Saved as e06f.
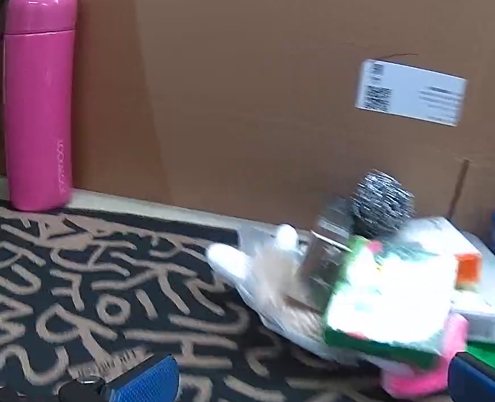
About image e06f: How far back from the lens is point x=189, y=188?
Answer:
0.367 m
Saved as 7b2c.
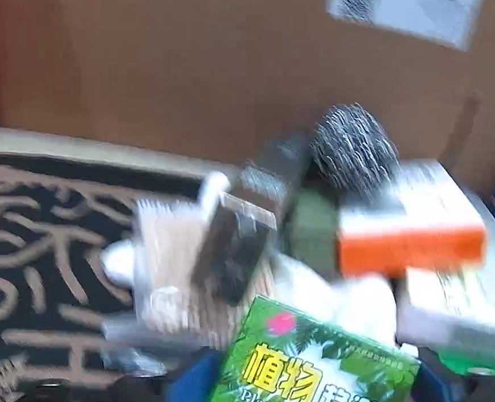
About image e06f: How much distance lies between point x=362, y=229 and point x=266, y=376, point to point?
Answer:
0.120 m
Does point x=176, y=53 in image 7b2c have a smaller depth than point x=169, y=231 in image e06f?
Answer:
Yes
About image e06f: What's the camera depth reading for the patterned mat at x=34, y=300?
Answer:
0.241 m
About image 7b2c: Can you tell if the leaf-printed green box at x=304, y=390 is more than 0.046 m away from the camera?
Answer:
Yes
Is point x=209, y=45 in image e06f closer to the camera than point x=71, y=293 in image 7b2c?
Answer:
No
